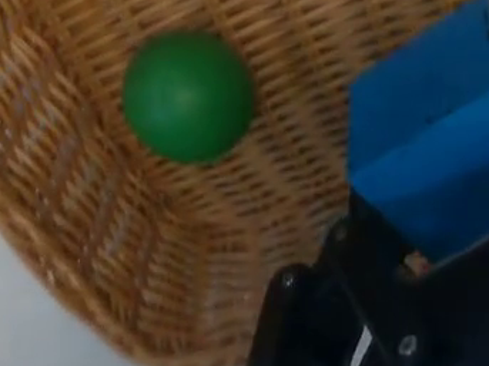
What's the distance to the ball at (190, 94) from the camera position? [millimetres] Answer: That's 277 mm.
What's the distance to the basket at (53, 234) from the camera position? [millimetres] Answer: That's 304 mm.
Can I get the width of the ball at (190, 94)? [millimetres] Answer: Best guess: 43 mm.
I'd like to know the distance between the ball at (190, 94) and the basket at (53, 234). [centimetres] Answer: 7.4 cm or so.
